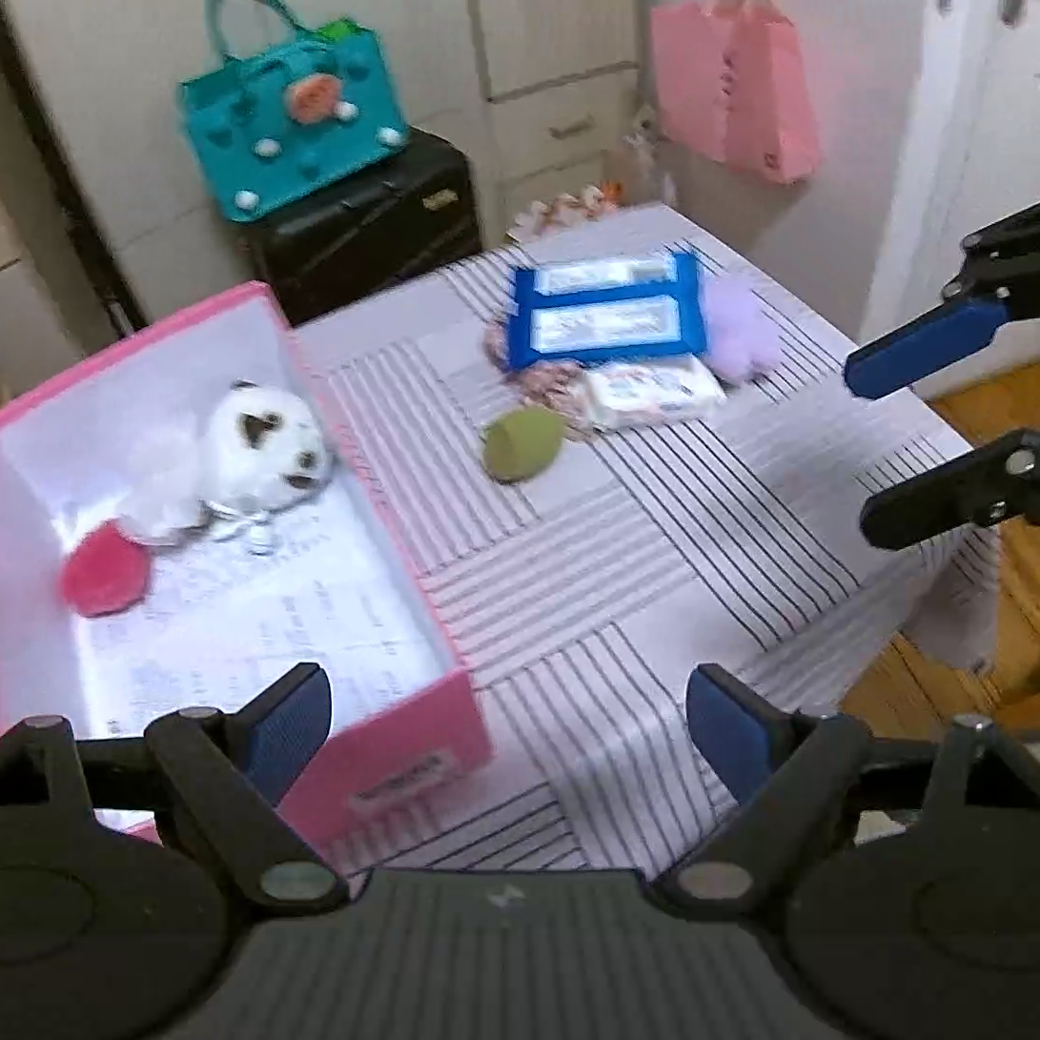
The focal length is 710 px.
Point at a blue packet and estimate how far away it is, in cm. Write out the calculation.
Pixel: (601, 310)
Edges: (508, 319), (699, 301)
Size in the image = sqrt((699 - 508)^2 + (319 - 301)^2) = 192 px
Real size ≈ 12.5 cm
Depth = focal length * real size / size in the image = 710 * 12.5 / 192 = 46.2 cm
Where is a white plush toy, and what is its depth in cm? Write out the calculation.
Pixel: (263, 443)
Edges: (267, 387), (267, 511)
Size in the image = 511 - 387 = 124 px
Real size ≈ 7.1 cm
Depth = focal length * real size / size in the image = 710 * 7.1 / 124 = 40.7 cm
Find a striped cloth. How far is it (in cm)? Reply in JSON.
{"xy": [661, 551], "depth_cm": 38.5}
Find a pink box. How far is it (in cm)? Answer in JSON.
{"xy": [51, 456], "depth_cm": 39.4}
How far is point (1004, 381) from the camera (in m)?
1.284
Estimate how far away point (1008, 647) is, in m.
0.933
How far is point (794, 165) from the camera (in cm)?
92.4
